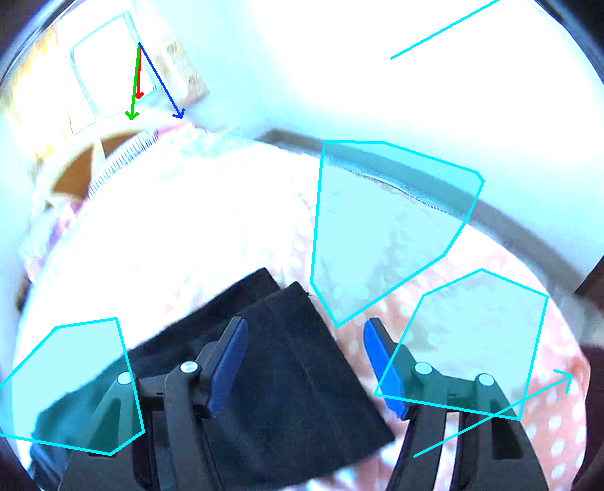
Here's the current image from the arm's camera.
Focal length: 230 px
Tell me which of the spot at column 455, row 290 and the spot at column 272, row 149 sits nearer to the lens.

spot at column 455, row 290

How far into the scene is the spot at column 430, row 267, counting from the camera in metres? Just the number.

0.177

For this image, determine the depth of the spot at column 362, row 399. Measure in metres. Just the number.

0.117

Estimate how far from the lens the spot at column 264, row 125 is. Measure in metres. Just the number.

1.700

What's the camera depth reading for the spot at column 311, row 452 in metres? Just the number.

0.101

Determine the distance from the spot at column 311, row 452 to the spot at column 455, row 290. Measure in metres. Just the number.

0.157

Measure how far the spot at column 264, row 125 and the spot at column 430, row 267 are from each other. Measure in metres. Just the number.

1.955

